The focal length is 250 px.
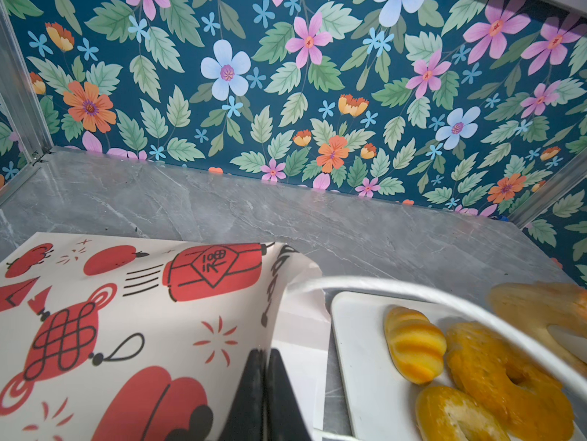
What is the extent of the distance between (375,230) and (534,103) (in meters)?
0.404

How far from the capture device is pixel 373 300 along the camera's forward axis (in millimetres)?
390

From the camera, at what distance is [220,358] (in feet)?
0.391

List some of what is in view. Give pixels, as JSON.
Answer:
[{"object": "printed paper bag", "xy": [118, 305]}]

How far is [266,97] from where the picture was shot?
468 millimetres

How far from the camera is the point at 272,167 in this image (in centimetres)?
55.8

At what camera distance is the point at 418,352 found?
1.033 ft

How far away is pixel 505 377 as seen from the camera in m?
0.324

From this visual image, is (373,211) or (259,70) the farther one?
(373,211)

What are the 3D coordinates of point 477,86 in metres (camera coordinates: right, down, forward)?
(0.352, -0.243, 0.525)

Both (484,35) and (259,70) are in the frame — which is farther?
(484,35)

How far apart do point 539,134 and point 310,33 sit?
1.850 ft

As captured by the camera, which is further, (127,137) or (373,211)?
(373,211)

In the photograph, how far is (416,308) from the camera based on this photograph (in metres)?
0.410

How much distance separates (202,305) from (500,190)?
32.63 inches

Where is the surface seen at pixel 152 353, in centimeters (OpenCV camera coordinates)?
(-7.9, 7.0, 12.9)

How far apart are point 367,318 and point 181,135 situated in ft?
1.510

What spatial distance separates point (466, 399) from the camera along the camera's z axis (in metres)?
0.294
